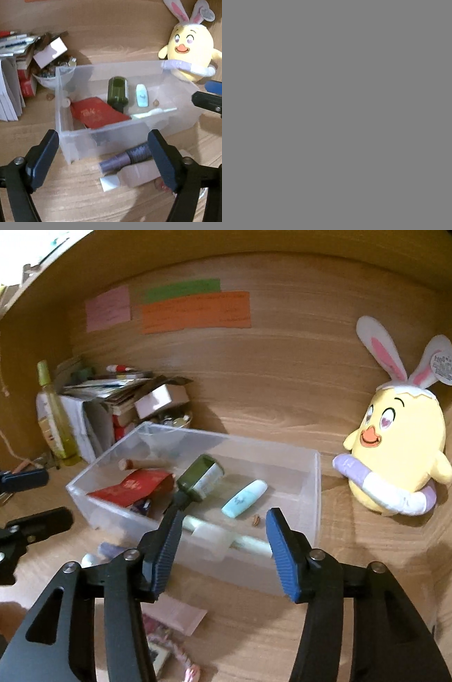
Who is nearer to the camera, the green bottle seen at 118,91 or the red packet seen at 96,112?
red packet
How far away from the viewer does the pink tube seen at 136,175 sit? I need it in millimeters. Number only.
184
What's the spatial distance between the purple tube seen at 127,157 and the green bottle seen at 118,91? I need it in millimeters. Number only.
123
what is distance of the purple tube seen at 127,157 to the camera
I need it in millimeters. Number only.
196
